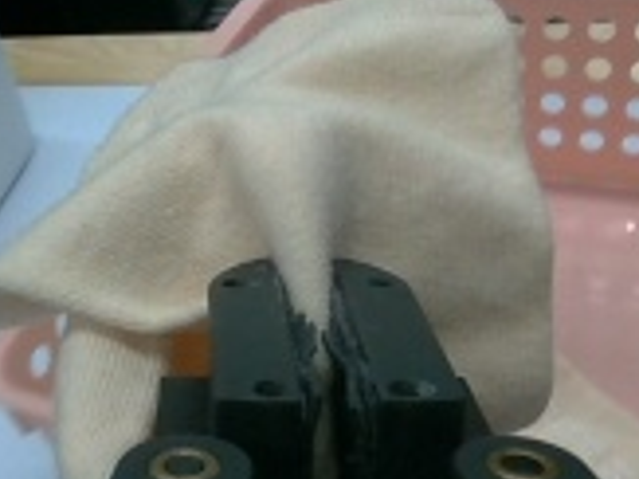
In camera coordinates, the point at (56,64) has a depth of 54 cm.
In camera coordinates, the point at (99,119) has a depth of 45 cm.
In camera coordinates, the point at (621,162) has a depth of 34 cm.
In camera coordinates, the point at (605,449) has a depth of 26 cm.
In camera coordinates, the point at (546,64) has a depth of 32 cm.
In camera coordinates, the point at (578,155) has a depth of 34 cm.
